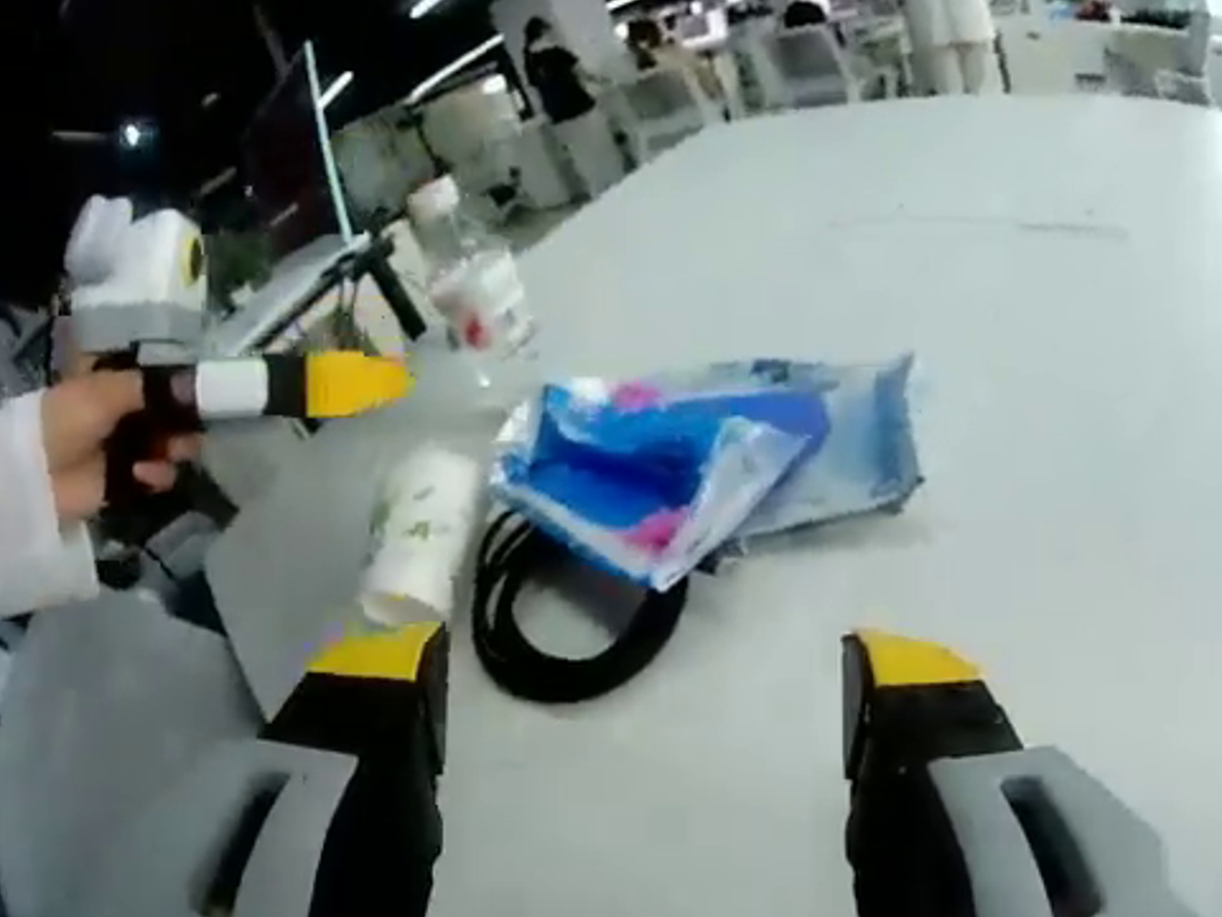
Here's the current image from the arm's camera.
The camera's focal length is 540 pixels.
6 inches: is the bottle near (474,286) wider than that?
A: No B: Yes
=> A
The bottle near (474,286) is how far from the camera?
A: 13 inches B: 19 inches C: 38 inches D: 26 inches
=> A
